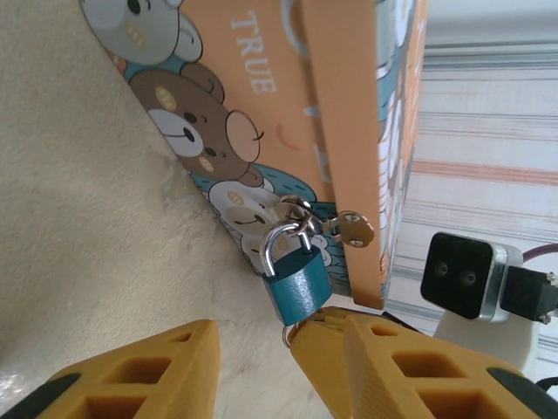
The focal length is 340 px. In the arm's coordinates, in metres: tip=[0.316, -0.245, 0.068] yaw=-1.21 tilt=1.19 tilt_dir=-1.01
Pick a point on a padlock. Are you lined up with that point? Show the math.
Padlock: pixel (296, 283)
Where the gripper would land, going straight down: (131, 292)
Gap right in the picture ≈ 0.033 m
Gap up in the picture ≈ -0.002 m
Picture right, in the arm's axes = (cos(yaw), sin(yaw)) = (cos(-1.21), sin(-1.21)) = (0.353, -0.936)
Picture up, in the arm's axes = (-sin(yaw), cos(yaw)) = (0.936, 0.353)
Move = gap right · picture right + gap up · picture up = 0.033 · (0.353, -0.936) + (-0.002) · (0.936, 0.353) = (0.010, -0.032) m
Goal = tip + move = (0.316, -0.245) + (0.010, -0.032) = (0.326, -0.277) m
Length of the move = √(0.010² + (-0.032)²) = 0.034 m
Lined up (within 0.02 m)? 0.034 ≥ 0.02, so no
